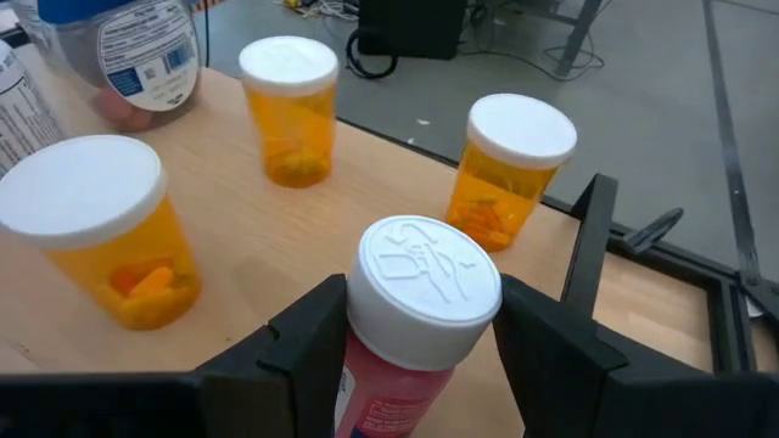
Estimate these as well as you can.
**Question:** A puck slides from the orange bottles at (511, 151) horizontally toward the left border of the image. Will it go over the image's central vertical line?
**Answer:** yes

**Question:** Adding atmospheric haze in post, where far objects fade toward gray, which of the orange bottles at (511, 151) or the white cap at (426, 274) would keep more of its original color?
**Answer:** the white cap

